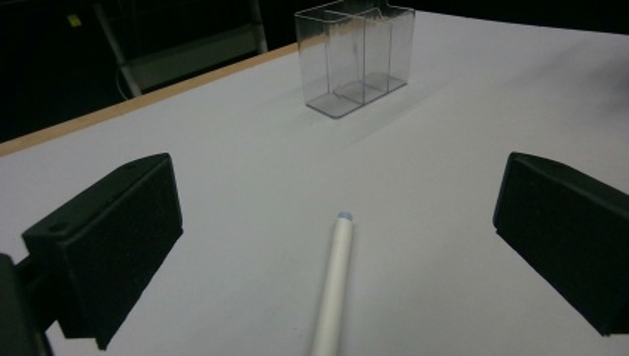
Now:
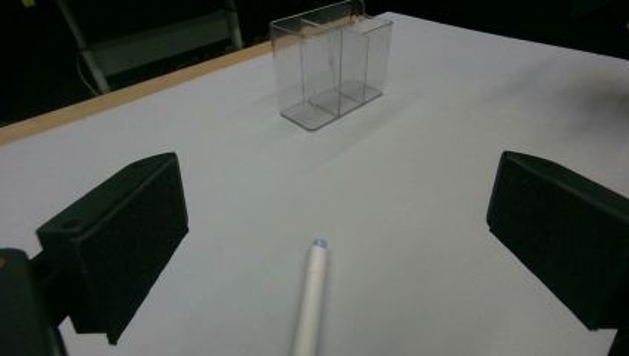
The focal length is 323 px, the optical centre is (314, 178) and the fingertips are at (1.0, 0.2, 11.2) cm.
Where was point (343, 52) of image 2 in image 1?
[366, 41]
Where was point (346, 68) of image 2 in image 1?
[369, 61]
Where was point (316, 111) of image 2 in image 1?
[341, 101]
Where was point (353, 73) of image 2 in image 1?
[377, 65]
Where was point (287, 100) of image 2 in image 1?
[311, 91]
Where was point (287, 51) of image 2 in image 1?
[311, 46]
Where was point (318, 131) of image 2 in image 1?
[342, 118]
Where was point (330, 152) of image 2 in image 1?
[354, 137]
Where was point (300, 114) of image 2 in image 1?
[325, 104]
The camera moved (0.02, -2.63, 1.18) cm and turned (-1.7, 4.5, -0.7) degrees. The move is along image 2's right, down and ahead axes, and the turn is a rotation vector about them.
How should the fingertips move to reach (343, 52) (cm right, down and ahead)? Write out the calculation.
In image 1: (366, 41)
Lens distortion: small
Corrected for the turn = (366, 41) rotated by (1.7, -4.5, 0.7) degrees = (342, 31)
Disparity in y = 31 - 52 = -21 px
Pixels from centre = 31 - 178 = -147 px
Depth = (focal length * move down - pixels from centre * move ahead) / disparity = (323 * (-2.63) - (-147) * 1.18) / (-21) = (-849.49 - (-173.46)) / (-21) = -676.03 / (-21) = 32.2 cm
Right of the camera = (x - centre x) * depth / focal length = (343 - 314) * 32.2 / 323 = 2.9 cm
Down from the camera = (y - centre y) * depth / focal length = (52 - 178) * 32.2 / 323 = -12.6 cm
Offset = (right, down, depth) - fingertips = (2.9, -12.6, 32.2) - (1.0, 0.2, 11.2) = (1.9, -12.8, 21.0) cm
Between the fingers? no
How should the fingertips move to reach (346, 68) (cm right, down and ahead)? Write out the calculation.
In image 1: (369, 61)
Lens distortion: small, but the parallax is too slight for a reliable depth
Depth by eye: about 33.9 cm
Right of the camera = (x - centre x) * depth / focal length = (346 - 314) * 33.9 / 323 = 3.4 cm
Down from the camera = (y - centre y) * depth / focal length = (68 - 178) * 33.9 / 323 = -11.5 cm
Offset = (right, down, depth) - fingertips = (3.4, -11.5, 33.9) - (1.0, 0.2, 11.2) = (2.4, -11.7, 22.7) cm
Between the fingers? no
